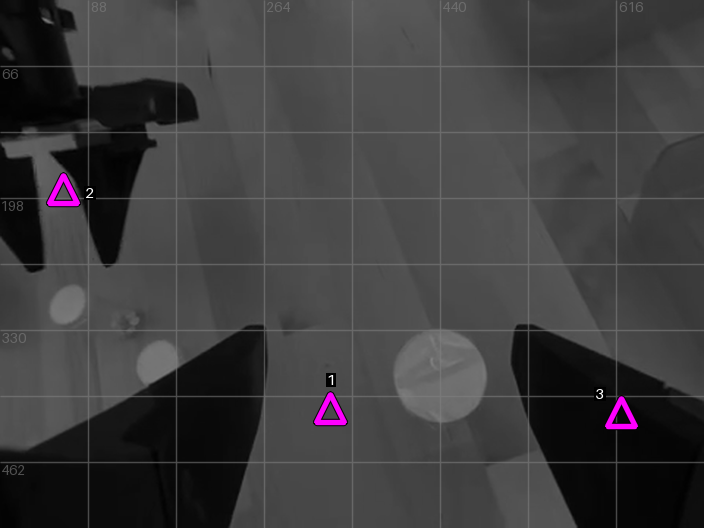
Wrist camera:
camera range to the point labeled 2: 41.4 centimetres.
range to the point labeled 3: 7.1 centimetres.
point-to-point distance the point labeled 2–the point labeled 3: 46.0 centimetres.
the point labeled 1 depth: 30.7 centimetres.
